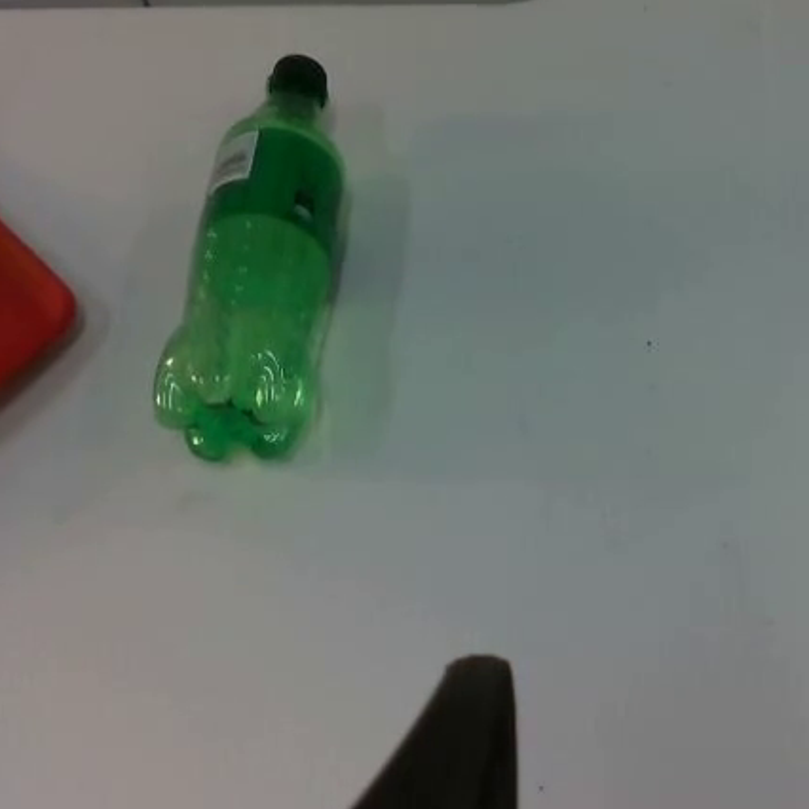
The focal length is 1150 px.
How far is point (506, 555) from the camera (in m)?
0.461
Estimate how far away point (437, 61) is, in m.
0.672
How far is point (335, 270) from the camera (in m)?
0.566
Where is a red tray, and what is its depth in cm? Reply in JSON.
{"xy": [18, 308], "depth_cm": 54.9}
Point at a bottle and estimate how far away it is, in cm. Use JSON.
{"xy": [236, 378], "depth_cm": 46.7}
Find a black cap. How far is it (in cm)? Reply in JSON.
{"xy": [299, 75], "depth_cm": 59.6}
